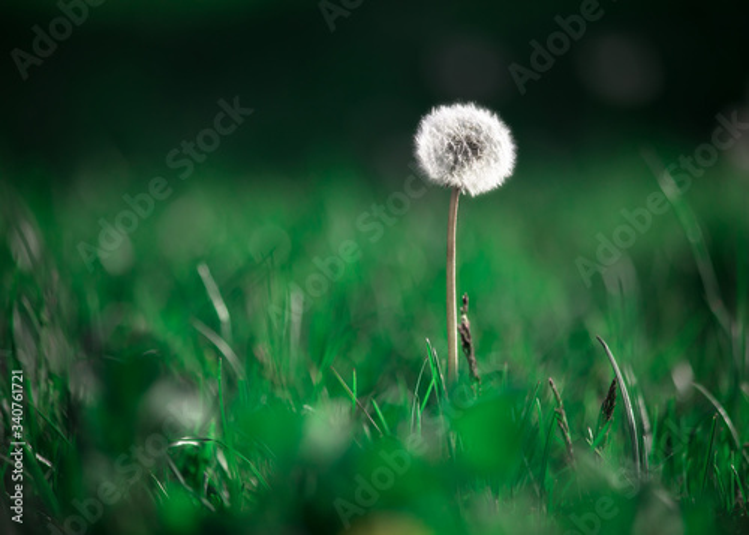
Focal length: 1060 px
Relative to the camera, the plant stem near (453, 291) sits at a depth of 46.9 centimetres.
